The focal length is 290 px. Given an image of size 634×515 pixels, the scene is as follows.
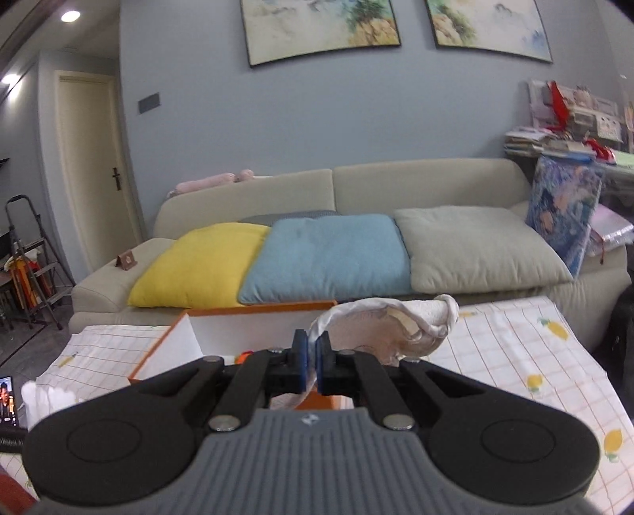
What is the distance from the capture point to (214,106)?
4.469ft

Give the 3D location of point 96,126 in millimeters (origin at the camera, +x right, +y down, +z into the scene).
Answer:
(-2143, -1401, 2107)

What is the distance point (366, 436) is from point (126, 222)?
334.7 centimetres

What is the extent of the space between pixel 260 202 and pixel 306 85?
2.109 ft

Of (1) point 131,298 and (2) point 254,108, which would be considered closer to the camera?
(1) point 131,298

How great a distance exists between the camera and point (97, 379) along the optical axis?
19.99 inches

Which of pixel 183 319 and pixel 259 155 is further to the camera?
pixel 259 155

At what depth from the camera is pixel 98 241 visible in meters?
2.248

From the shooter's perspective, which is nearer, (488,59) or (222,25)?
(488,59)

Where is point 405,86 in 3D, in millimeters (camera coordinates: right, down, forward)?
(455, -896, 1220)

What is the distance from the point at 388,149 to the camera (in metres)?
1.355

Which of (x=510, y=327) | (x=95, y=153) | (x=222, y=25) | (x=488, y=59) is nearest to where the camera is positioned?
(x=510, y=327)

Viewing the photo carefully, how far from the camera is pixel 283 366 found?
96mm

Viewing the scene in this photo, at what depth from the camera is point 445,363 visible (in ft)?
1.496

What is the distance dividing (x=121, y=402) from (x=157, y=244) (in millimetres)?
1431

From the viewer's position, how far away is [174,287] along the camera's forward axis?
748 millimetres

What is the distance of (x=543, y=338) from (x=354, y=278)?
43.7 cm

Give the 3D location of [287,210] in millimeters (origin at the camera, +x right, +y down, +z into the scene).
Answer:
(-114, -256, 1314)

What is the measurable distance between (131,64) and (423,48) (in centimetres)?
171.7

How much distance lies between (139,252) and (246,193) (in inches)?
22.93

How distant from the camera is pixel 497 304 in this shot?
1.888 ft

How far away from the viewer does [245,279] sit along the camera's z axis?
73.2 cm

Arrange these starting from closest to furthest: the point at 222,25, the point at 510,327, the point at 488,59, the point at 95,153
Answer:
the point at 510,327, the point at 488,59, the point at 222,25, the point at 95,153
